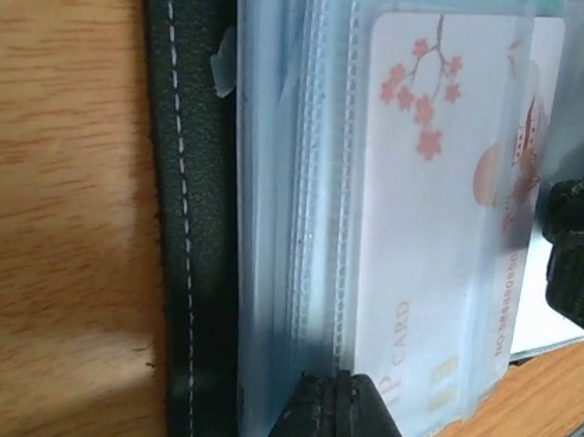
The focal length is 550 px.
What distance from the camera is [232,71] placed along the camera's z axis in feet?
0.258

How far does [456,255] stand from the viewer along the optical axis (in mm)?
101

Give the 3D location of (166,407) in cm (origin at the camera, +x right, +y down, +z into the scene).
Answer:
(-2.1, 3.2, 9.4)

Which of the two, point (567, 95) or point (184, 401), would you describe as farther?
point (567, 95)

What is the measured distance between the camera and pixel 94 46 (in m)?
0.072

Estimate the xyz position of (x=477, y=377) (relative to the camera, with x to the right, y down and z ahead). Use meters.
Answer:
(0.042, 0.036, 0.120)

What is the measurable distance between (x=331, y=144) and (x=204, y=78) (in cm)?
2.0

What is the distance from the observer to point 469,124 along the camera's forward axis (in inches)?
3.63

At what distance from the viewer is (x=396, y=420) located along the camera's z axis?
0.345 feet

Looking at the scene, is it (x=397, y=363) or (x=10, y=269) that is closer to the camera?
(x=10, y=269)

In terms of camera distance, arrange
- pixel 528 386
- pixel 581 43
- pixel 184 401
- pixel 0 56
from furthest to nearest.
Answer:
pixel 528 386
pixel 581 43
pixel 184 401
pixel 0 56

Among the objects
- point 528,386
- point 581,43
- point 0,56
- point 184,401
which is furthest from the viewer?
point 528,386

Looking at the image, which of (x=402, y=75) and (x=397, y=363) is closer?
(x=402, y=75)

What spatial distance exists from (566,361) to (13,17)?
19.1 centimetres

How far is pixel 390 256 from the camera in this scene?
90 millimetres

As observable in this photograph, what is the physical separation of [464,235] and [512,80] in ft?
0.099

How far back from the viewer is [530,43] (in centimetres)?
9.8

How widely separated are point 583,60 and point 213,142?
8.6 centimetres

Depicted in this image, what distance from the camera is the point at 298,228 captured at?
0.083m

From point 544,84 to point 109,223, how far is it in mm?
84

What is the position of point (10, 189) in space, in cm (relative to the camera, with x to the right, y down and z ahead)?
(-3.5, -0.4, 7.1)

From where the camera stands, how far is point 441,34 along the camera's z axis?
82mm
